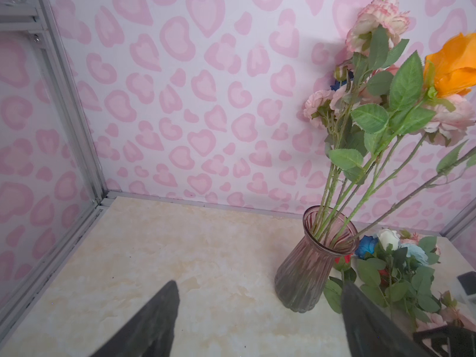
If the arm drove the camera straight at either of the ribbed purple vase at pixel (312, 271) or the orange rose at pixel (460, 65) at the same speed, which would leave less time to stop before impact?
the orange rose
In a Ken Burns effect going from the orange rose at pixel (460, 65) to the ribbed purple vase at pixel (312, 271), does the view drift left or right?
left
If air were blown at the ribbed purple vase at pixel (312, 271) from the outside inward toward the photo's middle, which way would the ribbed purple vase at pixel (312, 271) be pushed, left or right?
left
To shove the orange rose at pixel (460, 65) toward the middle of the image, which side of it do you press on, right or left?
right
